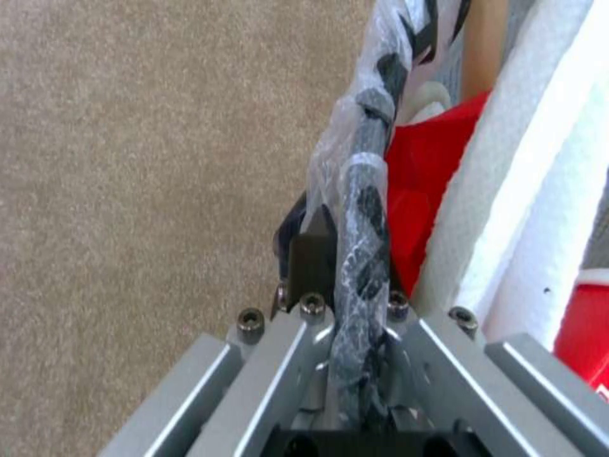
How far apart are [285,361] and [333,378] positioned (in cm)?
2.5

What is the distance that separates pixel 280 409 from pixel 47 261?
16.34 inches

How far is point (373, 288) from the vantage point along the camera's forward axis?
102 millimetres

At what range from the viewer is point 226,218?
0.417m

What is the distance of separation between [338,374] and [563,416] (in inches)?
2.17

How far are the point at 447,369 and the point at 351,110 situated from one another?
0.083 m

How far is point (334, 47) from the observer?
0.512 meters

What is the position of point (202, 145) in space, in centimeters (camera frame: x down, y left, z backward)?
(-8.9, 14.1, -43.1)

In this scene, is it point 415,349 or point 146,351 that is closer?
point 415,349

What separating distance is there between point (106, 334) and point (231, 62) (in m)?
0.327

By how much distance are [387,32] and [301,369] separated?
0.114 m

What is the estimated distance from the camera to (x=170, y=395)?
72mm

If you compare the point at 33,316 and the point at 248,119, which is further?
the point at 248,119

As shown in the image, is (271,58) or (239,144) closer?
(239,144)

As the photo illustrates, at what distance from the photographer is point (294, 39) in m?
0.500

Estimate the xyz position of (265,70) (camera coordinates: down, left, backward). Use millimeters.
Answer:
(-185, 59, -477)

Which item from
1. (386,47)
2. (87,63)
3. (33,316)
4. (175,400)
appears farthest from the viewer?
(87,63)

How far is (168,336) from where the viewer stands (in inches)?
14.74

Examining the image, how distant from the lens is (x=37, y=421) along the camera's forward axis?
1.092 ft

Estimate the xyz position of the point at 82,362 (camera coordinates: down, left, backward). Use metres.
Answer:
(0.114, 0.254, -0.352)

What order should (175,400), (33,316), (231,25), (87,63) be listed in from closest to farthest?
(175,400) < (33,316) < (87,63) < (231,25)

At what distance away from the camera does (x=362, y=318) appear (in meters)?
0.100

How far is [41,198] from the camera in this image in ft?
1.230
